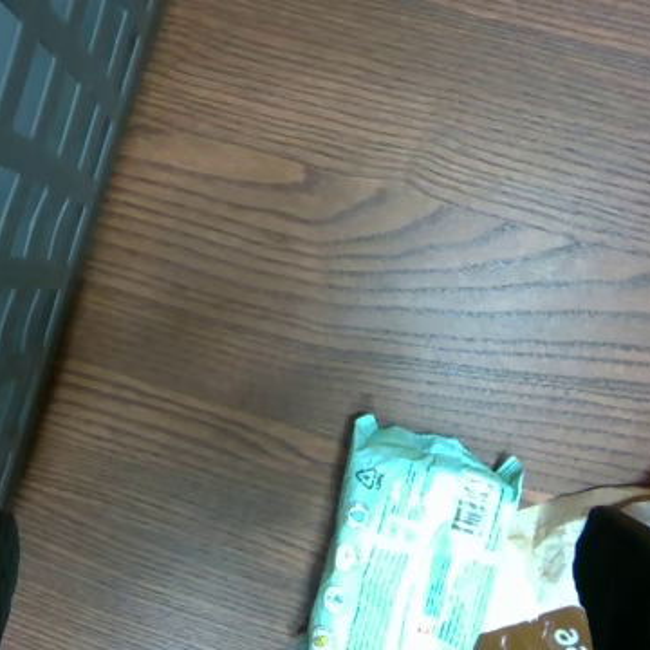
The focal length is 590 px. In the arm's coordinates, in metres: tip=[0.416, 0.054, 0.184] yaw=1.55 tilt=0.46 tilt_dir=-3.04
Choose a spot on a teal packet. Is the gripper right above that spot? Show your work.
Teal packet: at (427, 506)
Where the gripper would land: (310, 397)
Offset right in the image: about 0.052 m
Offset up in the image: about -0.044 m
Image right, in the arm's axes = (cos(yaw), sin(yaw)) = (cos(1.55), sin(1.55)) = (0.021, 1.000)
Image up, in the arm's axes = (-sin(yaw), cos(yaw)) = (-1.000, 0.021)
Move = offset right * image right + offset up * image up = 0.052 * (0.021, 1.000) + (-0.044) * (-1.000, 0.021) = (0.045, 0.051) m
New position = tip + move = (0.416, 0.054) + (0.045, 0.051) = (0.461, 0.105) m
Distance to move = sqrt(0.045^2 + 0.051^2) = 0.068 m
Lined up (within 0.02 m)? 0.068 >= 0.02, so no
